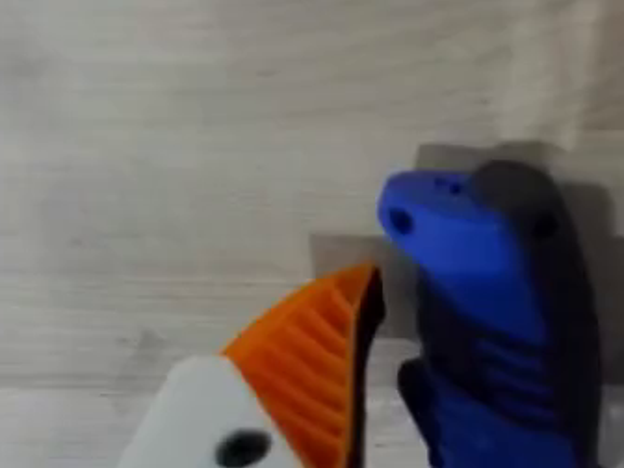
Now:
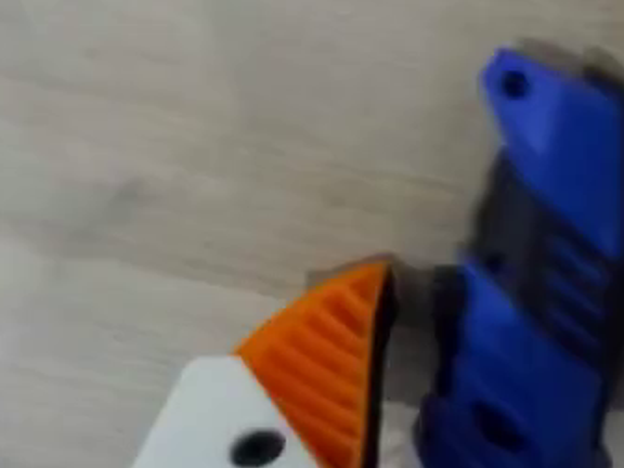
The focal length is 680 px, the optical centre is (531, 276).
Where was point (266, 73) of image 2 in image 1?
[222, 227]
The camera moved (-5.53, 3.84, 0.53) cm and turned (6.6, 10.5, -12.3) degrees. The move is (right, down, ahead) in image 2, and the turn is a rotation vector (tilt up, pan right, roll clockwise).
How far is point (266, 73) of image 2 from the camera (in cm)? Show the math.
Match in image 1: (222, 227)
Lens distortion: small
Without the rotation = (222, 227) rotated by (-6.6, -10.5, 12.3) degrees = (72, 219)
Disparity in x = 72 - 266 = -194 px
Pixels from centre = 72 - 531 = -459 px
Depth = (focal length × move right - pixels from centre × move ahead) / disparity = (680 × (-5.53) - (-459) × 0.53) / (-194) = (-3760.4 - (-243.27)) / (-194) = -3517.13 / (-194) = 18.1 cm
